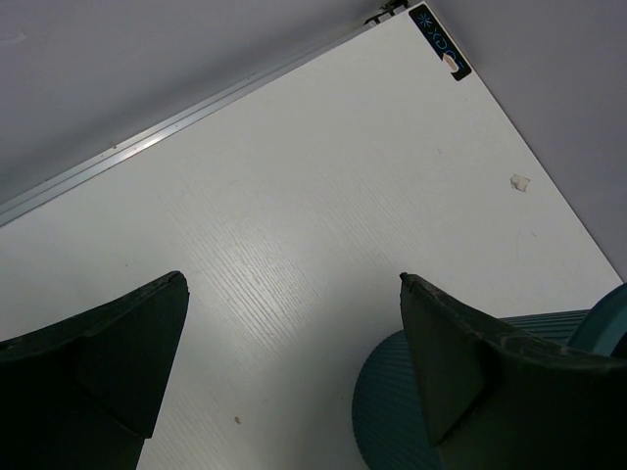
Q: How far does the surface at column 64, row 57 lie from the point of view of this shot in mm?
A: 264
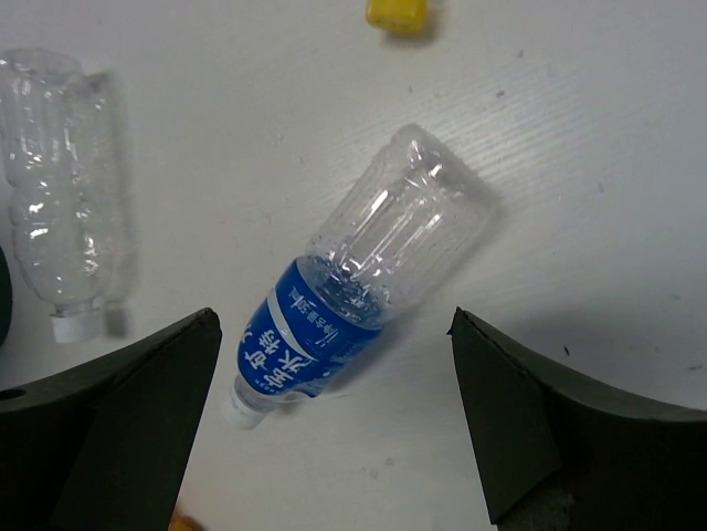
Q: How far does the surface at column 254, row 22 lie from the point of view of this shot in mm?
A: 288
